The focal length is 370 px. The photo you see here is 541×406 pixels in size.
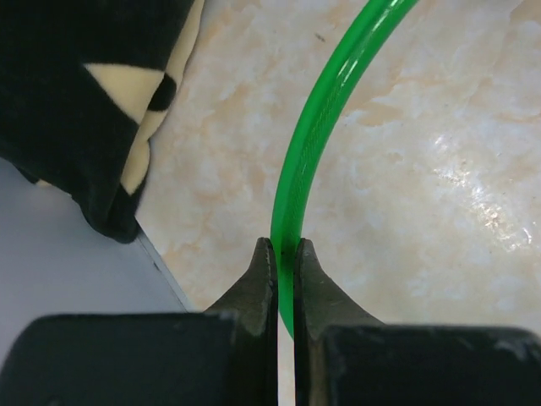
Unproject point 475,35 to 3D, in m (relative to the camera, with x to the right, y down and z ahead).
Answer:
(0.125, -0.102, 0.214)

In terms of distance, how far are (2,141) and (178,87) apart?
0.120 metres

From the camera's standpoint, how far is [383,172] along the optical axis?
0.244 m

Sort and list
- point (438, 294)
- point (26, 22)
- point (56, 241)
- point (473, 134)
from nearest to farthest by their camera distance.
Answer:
1. point (26, 22)
2. point (473, 134)
3. point (438, 294)
4. point (56, 241)

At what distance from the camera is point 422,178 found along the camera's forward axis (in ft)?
0.774

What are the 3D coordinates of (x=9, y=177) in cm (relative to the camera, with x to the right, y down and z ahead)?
(-21.9, -2.2, 31.5)

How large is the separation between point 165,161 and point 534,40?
10.57 inches

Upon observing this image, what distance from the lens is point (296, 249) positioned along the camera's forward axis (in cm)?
13.5

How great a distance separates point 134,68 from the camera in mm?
225

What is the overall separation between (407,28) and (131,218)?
0.261 meters

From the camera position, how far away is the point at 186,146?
0.297 metres

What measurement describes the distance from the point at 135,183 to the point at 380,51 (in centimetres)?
21.0

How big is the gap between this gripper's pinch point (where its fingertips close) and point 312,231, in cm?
12.1

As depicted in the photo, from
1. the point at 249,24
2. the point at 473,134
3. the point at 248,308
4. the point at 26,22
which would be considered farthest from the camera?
the point at 249,24

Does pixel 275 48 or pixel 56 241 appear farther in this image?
pixel 56 241

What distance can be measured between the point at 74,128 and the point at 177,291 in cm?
17.2

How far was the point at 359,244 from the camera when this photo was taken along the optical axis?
0.843ft

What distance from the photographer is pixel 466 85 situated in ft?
0.720

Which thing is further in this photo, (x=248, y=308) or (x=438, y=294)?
(x=438, y=294)

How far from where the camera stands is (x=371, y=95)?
24.1 cm

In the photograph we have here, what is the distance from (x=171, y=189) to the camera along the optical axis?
1.007ft

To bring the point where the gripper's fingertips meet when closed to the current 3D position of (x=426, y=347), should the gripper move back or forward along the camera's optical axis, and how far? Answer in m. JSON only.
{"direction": "back", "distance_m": 0.111}

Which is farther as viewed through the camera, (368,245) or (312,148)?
(368,245)

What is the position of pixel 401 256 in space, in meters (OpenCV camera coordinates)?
(0.090, 0.037, 0.248)

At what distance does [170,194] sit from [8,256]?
124 millimetres

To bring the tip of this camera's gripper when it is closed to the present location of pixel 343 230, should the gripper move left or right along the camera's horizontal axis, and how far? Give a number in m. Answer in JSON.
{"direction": "right", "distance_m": 0.045}

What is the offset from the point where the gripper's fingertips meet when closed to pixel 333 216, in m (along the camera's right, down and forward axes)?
(0.038, -0.009, 0.112)
